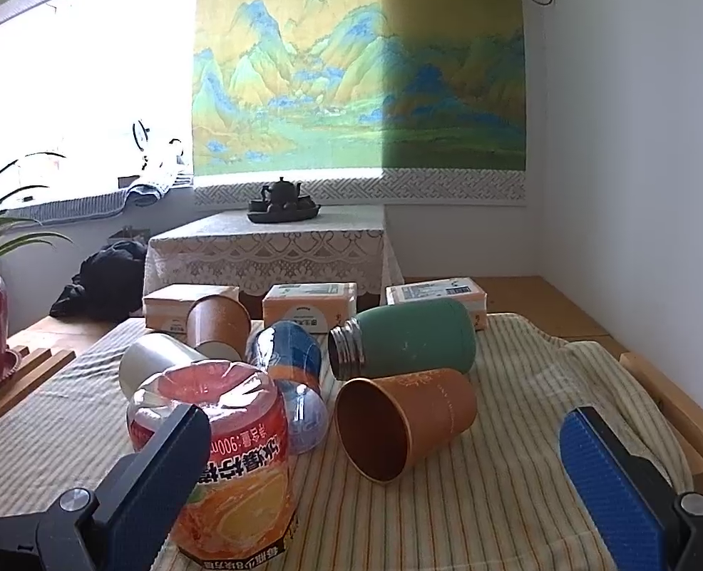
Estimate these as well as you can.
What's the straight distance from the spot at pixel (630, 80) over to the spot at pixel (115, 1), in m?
It comes to 3.046 metres.

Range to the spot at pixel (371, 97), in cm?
Estimated at 172.1 centimetres.

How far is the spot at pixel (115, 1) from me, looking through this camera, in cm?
Somewhere near 221.7 centimetres.

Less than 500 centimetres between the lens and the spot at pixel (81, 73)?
yes

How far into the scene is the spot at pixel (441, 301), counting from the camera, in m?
Looks like 0.404 metres.

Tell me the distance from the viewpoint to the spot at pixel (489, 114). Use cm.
170.0 centimetres.

